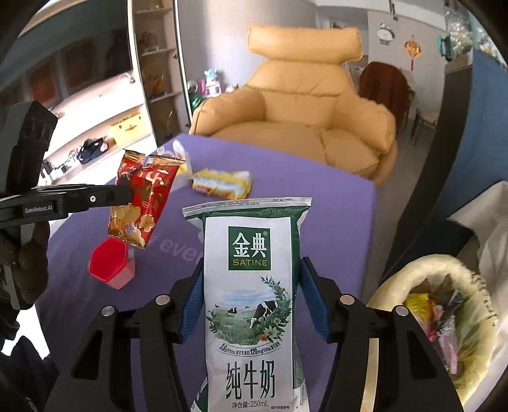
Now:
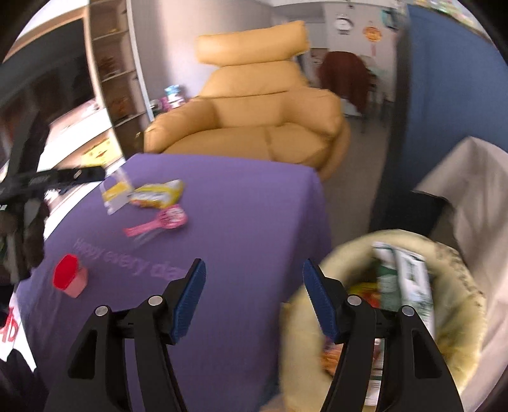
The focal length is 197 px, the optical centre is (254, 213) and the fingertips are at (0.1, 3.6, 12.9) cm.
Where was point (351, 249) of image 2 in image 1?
[417, 267]
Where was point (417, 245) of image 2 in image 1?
[459, 272]
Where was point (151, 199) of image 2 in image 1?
[220, 188]
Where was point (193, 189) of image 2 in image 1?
[260, 183]
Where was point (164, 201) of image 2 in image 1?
[236, 193]
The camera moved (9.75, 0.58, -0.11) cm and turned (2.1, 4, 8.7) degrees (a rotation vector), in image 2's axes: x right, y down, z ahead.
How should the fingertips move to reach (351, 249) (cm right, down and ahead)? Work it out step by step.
In image 1: (417, 267)
Lens distortion: too large to triangulate
Estimated depth ~ 19.8 cm
Right of the camera ~ 10.8 cm
Down from the camera ~ 4.0 cm
From the fingertips = (right, down, depth) - fingertips = (10.8, 4.0, 19.8) - (0.1, 3.6, 12.9) = (10.7, 0.4, 6.9) cm
Between the fingers? no
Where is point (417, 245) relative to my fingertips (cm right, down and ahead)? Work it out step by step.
In image 1: (459, 272)
Lens distortion: too large to triangulate
Estimated depth ~ 17.5 cm
Right of the camera ~ 19.7 cm
Down from the camera ~ 3.9 cm
From the fingertips = (right, down, depth) - fingertips = (19.7, 3.9, 17.5) - (0.1, 3.6, 12.9) = (19.6, 0.3, 4.6) cm
Between the fingers? no
